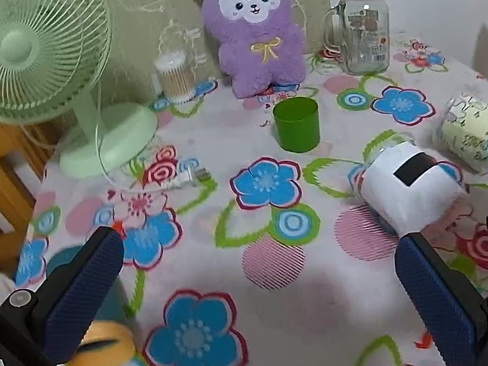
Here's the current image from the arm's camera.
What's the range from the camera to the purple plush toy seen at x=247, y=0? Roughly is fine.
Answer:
approximately 44 cm
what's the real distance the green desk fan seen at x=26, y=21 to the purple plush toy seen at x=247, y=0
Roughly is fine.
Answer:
approximately 30 cm
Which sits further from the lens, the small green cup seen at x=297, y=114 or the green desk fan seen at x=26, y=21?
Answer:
the small green cup
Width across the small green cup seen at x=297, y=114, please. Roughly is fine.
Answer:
approximately 5 cm
